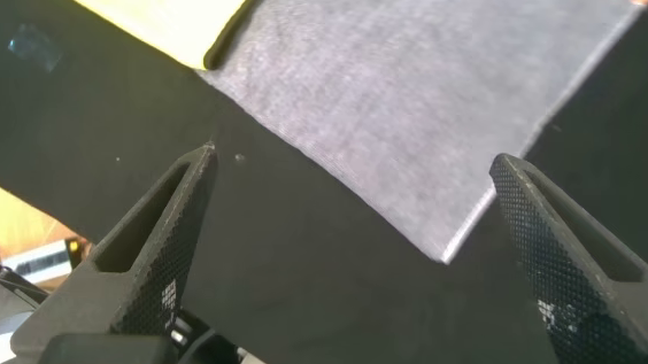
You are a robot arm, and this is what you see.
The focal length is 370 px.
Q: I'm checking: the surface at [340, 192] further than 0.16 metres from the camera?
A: yes
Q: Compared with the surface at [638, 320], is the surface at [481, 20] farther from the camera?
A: yes
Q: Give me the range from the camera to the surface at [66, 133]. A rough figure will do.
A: 0.39 metres
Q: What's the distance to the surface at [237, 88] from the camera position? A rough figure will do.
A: 0.37 metres
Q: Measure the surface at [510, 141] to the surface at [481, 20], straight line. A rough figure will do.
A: 0.12 metres
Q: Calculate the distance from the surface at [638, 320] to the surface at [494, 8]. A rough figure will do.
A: 0.38 metres
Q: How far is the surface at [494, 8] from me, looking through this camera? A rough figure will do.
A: 0.37 metres
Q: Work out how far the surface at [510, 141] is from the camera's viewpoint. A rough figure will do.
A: 0.36 metres
